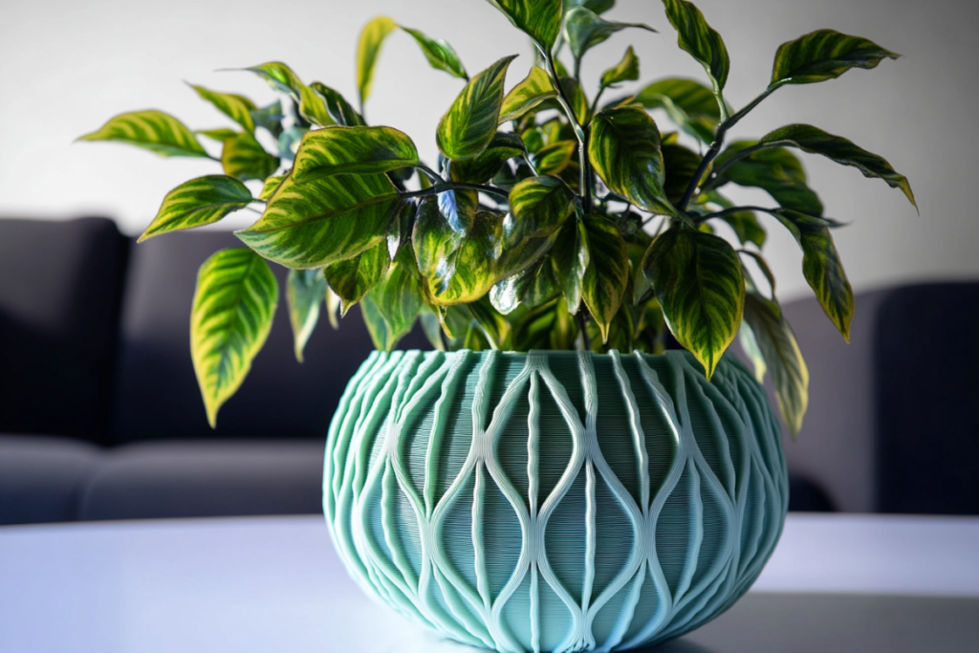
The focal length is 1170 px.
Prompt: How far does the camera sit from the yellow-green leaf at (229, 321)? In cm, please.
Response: Around 51.4 cm

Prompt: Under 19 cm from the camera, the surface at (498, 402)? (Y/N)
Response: N

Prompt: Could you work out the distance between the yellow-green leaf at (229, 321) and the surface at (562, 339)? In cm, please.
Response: Around 14.7 cm

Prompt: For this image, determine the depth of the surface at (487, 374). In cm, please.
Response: Around 47.0 cm

